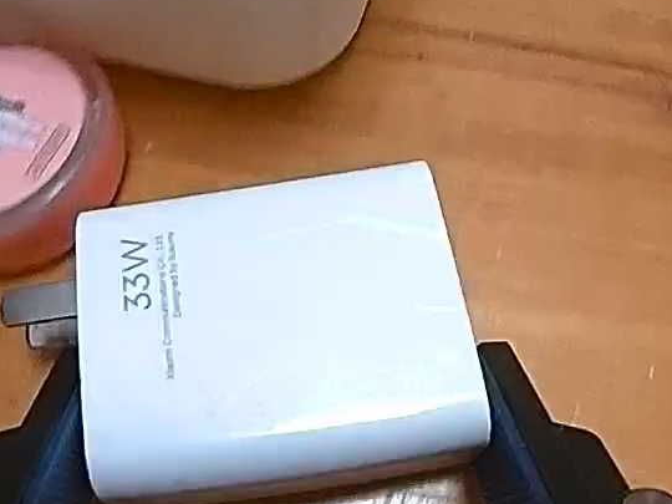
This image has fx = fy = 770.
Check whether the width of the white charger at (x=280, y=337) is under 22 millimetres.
No.
